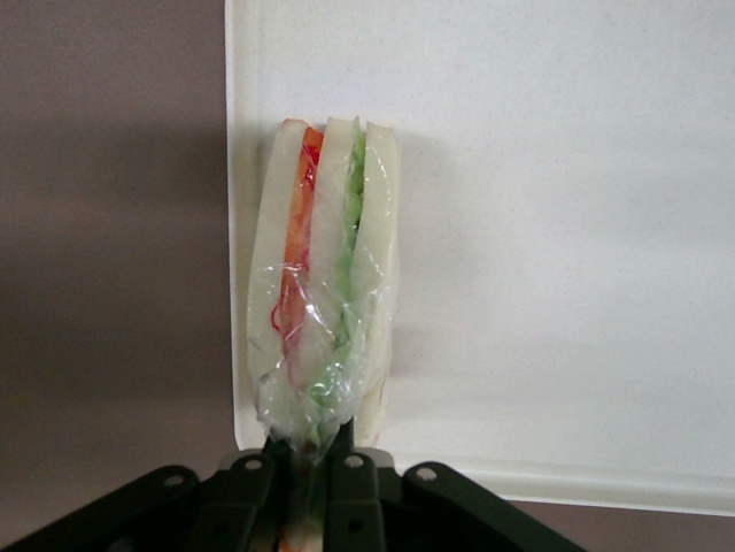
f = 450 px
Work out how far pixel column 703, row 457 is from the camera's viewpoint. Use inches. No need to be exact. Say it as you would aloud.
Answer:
ten inches
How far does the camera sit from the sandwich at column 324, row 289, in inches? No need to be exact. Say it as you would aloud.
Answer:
five inches
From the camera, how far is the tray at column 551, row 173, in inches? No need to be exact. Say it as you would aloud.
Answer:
eight inches
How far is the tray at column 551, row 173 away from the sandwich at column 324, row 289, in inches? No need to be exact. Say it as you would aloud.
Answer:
five inches
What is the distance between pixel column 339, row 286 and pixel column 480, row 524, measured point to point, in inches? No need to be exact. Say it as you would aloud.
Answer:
three inches
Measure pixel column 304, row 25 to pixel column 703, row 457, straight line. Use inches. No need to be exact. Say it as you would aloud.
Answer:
twelve inches
